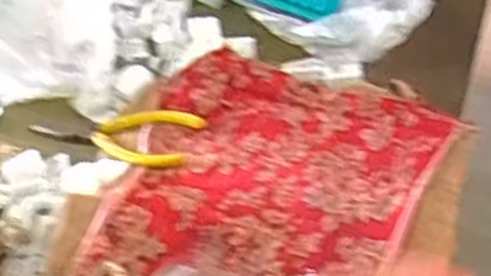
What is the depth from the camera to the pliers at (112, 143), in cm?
56.6
